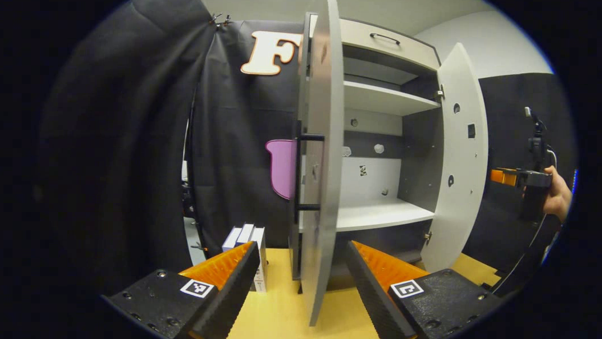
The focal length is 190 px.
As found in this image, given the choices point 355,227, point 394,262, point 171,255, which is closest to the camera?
point 394,262

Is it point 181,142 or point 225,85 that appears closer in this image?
point 181,142

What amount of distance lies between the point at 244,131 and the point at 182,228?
0.55 metres

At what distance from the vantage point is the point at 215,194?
717mm

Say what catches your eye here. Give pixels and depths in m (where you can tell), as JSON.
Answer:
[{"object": "slim black bar handle", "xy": [299, 172]}, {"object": "smooth light-wood table", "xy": [276, 321]}, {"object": "white laminate cabinet", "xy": [382, 99], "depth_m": 0.520}]

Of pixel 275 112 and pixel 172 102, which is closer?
pixel 172 102

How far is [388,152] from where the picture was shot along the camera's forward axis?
72.5 centimetres

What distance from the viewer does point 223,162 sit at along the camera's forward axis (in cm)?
73.5

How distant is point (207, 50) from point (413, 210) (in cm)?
117.7

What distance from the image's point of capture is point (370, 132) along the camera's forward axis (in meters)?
0.71

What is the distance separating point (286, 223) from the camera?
2.737ft

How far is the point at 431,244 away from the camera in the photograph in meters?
0.47

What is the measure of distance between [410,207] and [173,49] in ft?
3.75

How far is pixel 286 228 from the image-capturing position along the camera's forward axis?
841 mm

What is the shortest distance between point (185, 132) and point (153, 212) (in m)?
0.38

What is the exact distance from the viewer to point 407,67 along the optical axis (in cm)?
47.3

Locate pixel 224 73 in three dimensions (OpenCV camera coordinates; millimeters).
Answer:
(-351, -492, 671)

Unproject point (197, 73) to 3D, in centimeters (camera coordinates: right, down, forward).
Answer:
(-44.9, -46.4, 59.1)
